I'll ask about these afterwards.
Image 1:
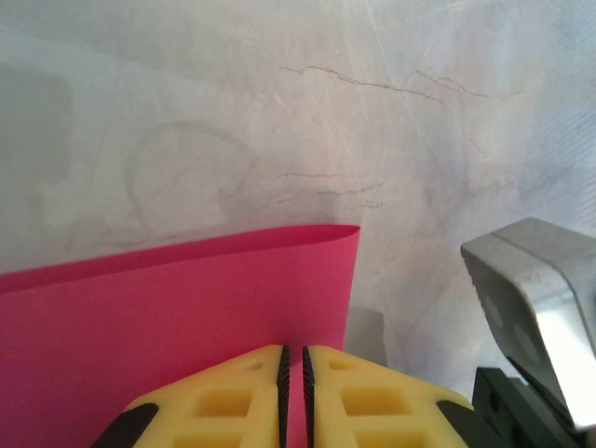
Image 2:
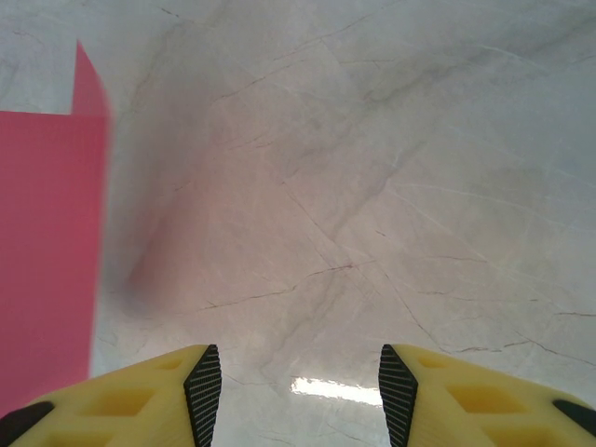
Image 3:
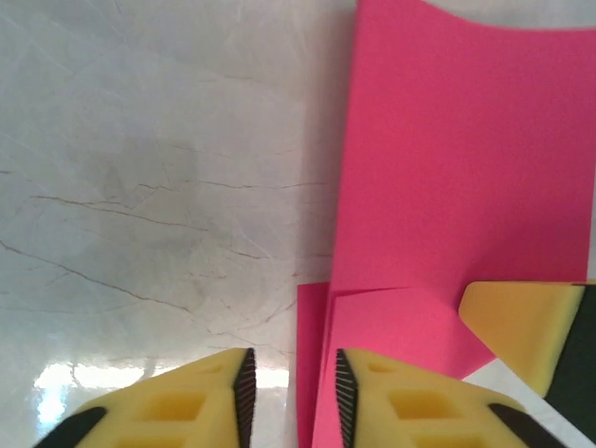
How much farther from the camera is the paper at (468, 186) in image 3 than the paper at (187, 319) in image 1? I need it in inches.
2.8 in
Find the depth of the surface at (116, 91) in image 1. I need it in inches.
~2.5 in
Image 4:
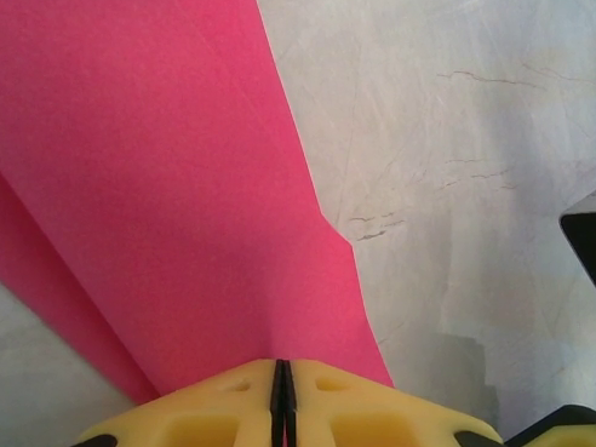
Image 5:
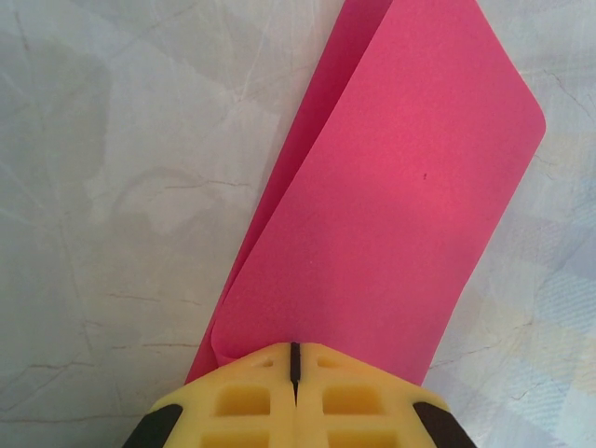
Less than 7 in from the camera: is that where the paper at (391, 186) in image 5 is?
yes
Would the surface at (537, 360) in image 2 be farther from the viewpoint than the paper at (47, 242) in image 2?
no
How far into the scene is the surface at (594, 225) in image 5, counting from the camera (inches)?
~9.0 in
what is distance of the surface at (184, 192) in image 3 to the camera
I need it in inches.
~4.6 in
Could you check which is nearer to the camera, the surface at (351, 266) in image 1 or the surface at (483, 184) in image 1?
the surface at (351, 266) in image 1
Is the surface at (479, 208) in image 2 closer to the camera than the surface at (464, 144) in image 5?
no
